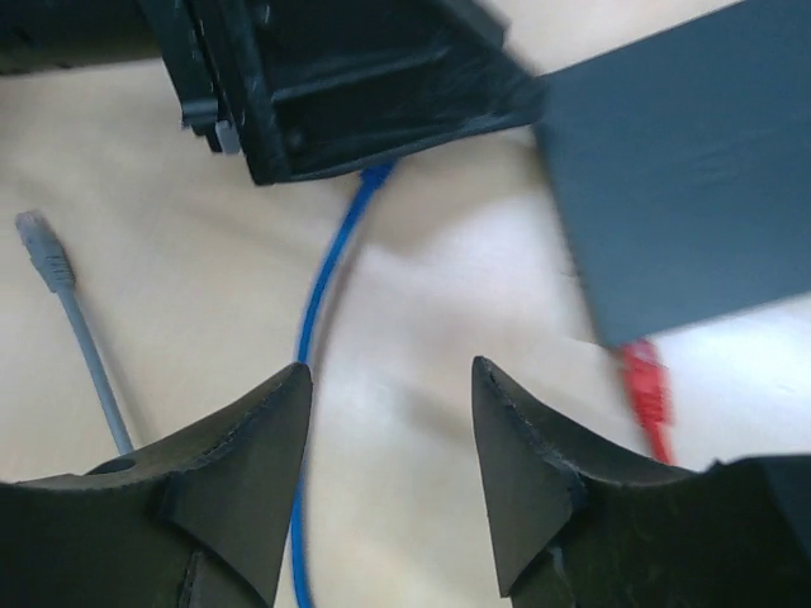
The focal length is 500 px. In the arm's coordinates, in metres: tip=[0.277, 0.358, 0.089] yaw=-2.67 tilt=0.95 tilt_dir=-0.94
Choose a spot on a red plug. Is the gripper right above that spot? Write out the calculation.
Red plug: at (643, 373)
Spot straight below the gripper: (429, 361)
Offset right in the picture ≈ 0.080 m
Offset up in the picture ≈ -0.004 m
Picture right, in the arm's axes = (cos(yaw), sin(yaw)) = (cos(-2.67), sin(-2.67)) = (-0.891, -0.454)
Picture up, in the arm's axes = (-sin(yaw), cos(yaw)) = (0.454, -0.891)
Move = offset right · picture right + offset up · picture up = 0.080 · (-0.891, -0.454) + (-0.004) · (0.454, -0.891) = (-0.073, -0.033) m
New position = tip + move = (0.277, 0.358) + (-0.073, -0.033) = (0.204, 0.325) m
Distance to move = √((-0.073)² + (-0.033)²) = 0.080 m
Lined up (within 0.02 m)? 0.080 ≥ 0.02, so no
